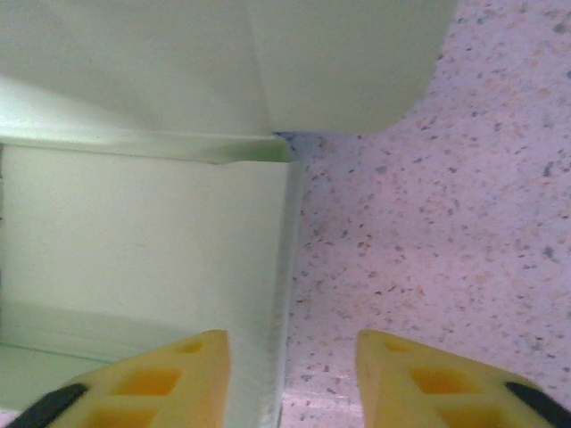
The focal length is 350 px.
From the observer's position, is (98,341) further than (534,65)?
Yes

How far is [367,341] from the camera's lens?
0.082m

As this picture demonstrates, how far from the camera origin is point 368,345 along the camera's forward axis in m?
0.081

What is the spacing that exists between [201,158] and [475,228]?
11.5cm

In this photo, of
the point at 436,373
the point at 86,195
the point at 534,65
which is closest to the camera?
the point at 436,373

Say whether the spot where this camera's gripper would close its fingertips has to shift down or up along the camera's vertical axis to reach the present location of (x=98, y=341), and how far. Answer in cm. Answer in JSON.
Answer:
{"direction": "down", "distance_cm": 2.4}

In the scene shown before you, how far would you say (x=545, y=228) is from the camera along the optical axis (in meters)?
0.135

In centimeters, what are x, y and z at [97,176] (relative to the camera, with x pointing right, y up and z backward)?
(-8.6, 1.9, -15.8)

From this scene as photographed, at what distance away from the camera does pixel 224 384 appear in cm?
8.9

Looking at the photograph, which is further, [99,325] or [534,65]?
[99,325]

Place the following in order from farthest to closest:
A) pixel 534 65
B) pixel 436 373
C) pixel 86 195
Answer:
pixel 86 195 → pixel 534 65 → pixel 436 373

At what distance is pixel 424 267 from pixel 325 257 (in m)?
0.041

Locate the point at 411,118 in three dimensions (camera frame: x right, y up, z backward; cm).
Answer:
(5.0, 4.0, -13.9)

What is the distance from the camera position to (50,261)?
167mm

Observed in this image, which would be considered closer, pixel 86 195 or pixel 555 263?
pixel 555 263

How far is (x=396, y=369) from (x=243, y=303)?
8.7 cm

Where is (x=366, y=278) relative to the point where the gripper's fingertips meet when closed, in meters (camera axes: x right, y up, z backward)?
(0.032, 0.009, -0.053)

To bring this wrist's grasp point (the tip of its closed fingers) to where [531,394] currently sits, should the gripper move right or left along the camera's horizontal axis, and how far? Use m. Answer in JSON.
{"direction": "right", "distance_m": 0.041}

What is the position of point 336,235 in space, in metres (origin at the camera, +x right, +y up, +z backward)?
(0.021, -0.008, -0.147)

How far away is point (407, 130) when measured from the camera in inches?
5.51

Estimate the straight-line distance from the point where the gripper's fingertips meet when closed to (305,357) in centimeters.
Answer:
6.5

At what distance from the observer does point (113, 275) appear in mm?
160

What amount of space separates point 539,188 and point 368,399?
4.30 inches

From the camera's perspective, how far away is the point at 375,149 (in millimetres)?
142

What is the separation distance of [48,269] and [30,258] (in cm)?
1.1

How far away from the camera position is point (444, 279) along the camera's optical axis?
142mm
